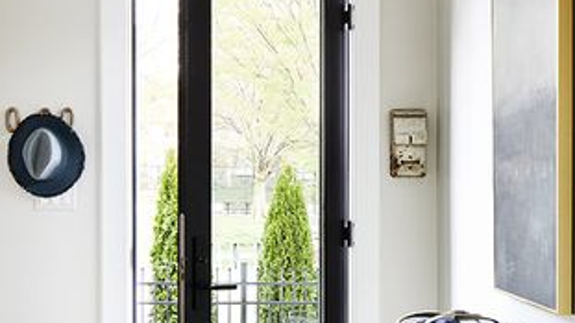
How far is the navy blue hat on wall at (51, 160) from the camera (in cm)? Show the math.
Edges: (46, 110), (46, 200)
Physical span ≈ 34.8 cm
Span in pixels = 200 - 110 = 90 px
Focal length ≈ 1250 px
Distance from the camera = focal length * physical span / span in pixels = 1250 * 34.8 / 90 = 483.3 cm
